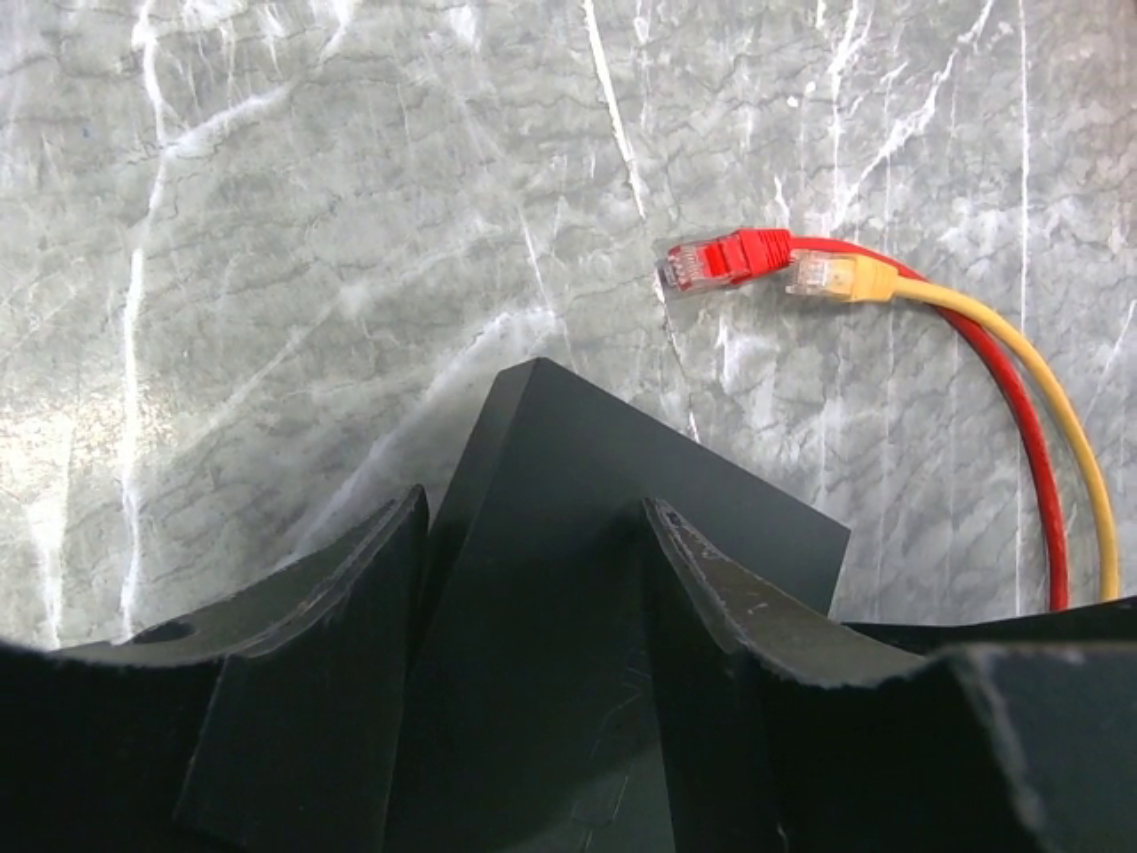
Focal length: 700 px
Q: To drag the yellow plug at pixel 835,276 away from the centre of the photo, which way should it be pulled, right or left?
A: right
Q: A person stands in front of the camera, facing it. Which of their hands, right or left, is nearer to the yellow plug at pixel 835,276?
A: left
